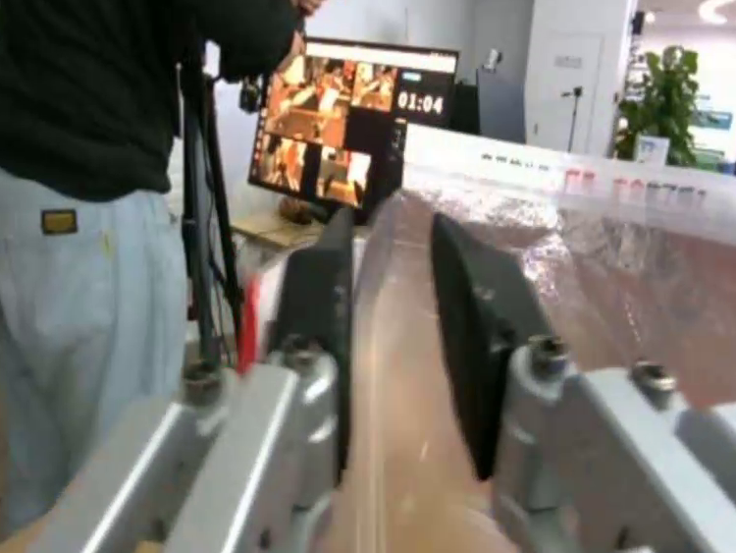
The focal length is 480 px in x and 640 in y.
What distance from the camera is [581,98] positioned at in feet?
16.562

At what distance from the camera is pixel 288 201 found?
5.387 ft

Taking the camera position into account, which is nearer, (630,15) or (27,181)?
(27,181)

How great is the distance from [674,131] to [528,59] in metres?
1.554

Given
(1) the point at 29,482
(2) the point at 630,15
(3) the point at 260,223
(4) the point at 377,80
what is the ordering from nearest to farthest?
(1) the point at 29,482 < (4) the point at 377,80 < (3) the point at 260,223 < (2) the point at 630,15

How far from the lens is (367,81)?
134.3 cm

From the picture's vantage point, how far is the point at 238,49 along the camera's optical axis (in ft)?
2.570

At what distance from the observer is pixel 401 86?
1272mm

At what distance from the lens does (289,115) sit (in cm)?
152.2

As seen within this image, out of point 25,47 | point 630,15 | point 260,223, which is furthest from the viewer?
point 630,15

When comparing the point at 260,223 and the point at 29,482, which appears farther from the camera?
the point at 260,223

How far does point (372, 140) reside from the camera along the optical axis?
133.7 cm

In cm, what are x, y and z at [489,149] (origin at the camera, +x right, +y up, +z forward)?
(9.2, 7.2, 36.3)

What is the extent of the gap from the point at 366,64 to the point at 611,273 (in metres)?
1.128

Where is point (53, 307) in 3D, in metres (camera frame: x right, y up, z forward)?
(-0.501, -0.038, 0.742)

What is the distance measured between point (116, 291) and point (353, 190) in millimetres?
733

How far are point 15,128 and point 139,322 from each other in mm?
297

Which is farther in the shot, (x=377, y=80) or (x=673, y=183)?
(x=377, y=80)

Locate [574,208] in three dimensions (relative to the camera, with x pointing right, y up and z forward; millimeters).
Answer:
(152, 37, 352)

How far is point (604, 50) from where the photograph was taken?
4.908m

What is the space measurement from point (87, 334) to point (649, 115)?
5133mm

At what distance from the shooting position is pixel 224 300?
4.045 feet

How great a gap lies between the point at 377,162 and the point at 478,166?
981mm
